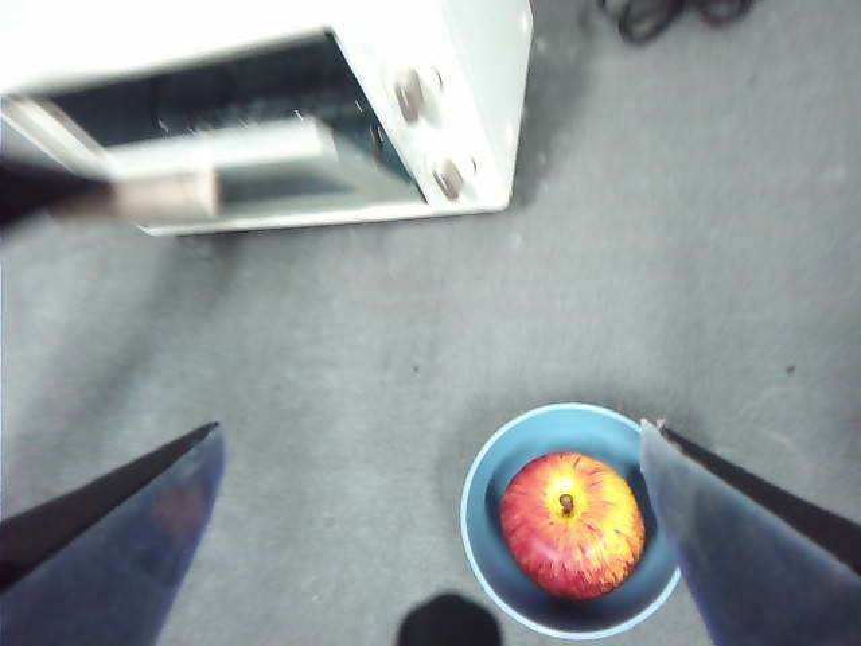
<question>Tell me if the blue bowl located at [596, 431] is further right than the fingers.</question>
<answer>Yes</answer>
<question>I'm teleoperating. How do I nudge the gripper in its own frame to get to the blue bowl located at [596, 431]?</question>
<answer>Right: 9.1 cm, down: 11.6 cm, forward: 19.2 cm</answer>
